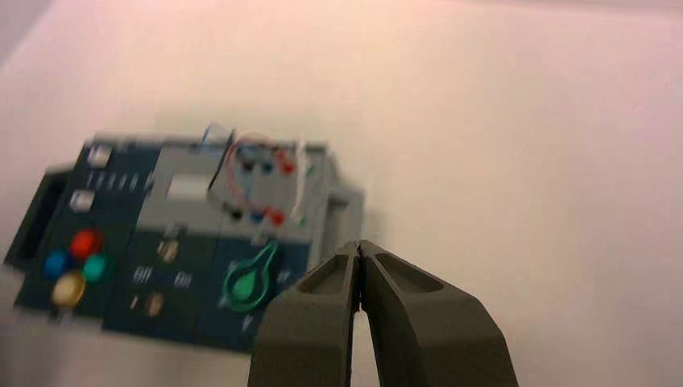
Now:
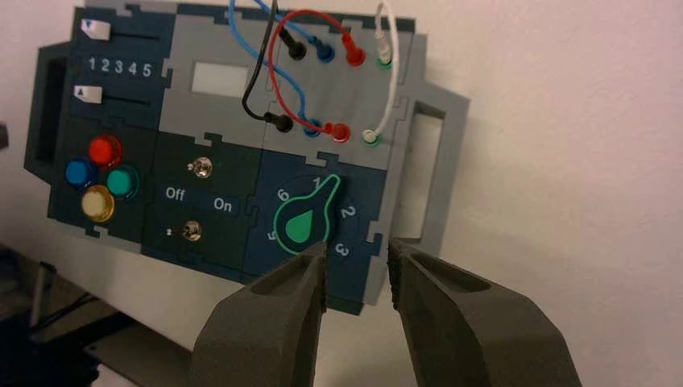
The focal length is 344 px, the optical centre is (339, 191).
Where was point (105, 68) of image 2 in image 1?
[99, 183]
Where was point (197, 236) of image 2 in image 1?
[159, 306]
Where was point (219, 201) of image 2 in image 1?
[181, 274]
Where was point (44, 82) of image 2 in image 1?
[44, 193]
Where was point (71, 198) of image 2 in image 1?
[44, 285]
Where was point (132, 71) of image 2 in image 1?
[121, 185]
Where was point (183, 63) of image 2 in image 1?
[162, 179]
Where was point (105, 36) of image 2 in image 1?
[104, 163]
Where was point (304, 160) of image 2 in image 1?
[250, 240]
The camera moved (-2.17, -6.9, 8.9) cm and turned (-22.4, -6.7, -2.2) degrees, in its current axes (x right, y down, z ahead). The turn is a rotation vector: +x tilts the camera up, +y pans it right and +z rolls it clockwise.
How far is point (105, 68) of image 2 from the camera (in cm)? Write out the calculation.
Same point in image 1: (99, 183)
Lens distortion: small
With the camera's turn undone = (99, 183) rotated by (22.4, 6.7, 2.2) degrees = (139, 37)
Disparity in x = 139 - 105 = 34 px
Pixels from centre = 139 - 339 = -200 px
Depth = (focal length · move right - pixels from centre · move ahead) / disparity = (344 · (-2.17) - (-200) · 8.9) / 34 = (-746.48 - (-1780)) / 34 = 1033.52 / 34 = 30.4 cm
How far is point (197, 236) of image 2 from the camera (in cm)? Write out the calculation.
Same point in image 1: (159, 306)
Lens distortion: small
With the camera's turn undone = (159, 306) rotated by (22.4, 6.7, 2.2) degrees = (213, 160)
Disparity in y = 160 - 236 = -76 px
Pixels from centre = 160 - 191 = -31 px
Depth = (focal length · move down - pixels from centre · move ahead) / disparity = (344 · (-6.9) - (-31) · 8.9) / (-76) = (-2373.6 - (-275.9)) / (-76) = -2097.7 / (-76) = 27.6 cm
